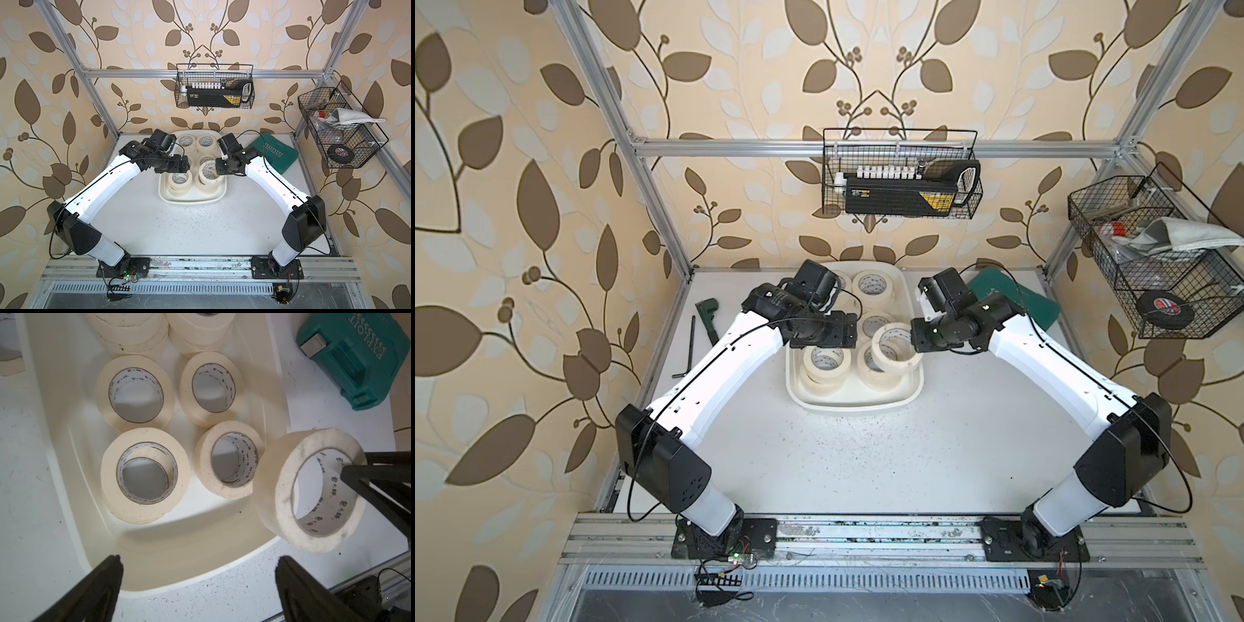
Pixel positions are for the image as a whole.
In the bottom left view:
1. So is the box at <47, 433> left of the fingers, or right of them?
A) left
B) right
A
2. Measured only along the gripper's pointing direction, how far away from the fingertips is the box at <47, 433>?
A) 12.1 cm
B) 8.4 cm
A
